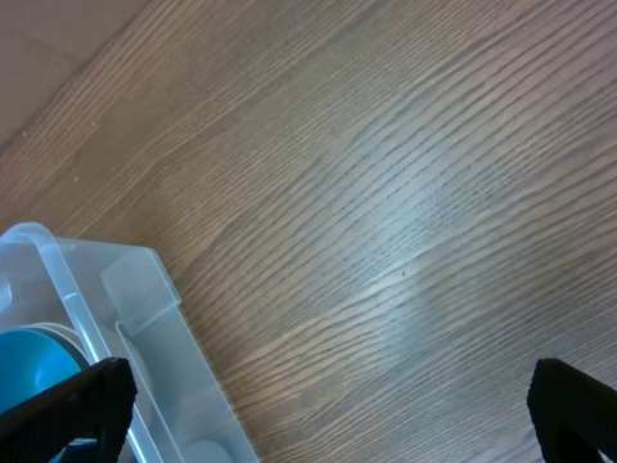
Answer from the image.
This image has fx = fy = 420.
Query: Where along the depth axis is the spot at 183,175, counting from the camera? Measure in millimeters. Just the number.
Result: 434
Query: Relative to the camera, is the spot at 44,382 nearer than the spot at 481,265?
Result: nope
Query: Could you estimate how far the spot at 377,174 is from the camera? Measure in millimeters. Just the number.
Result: 367
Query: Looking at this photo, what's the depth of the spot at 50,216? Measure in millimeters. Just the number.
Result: 492
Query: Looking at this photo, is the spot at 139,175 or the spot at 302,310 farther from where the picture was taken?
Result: spot at 139,175
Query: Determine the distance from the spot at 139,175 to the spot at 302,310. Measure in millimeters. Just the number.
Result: 229
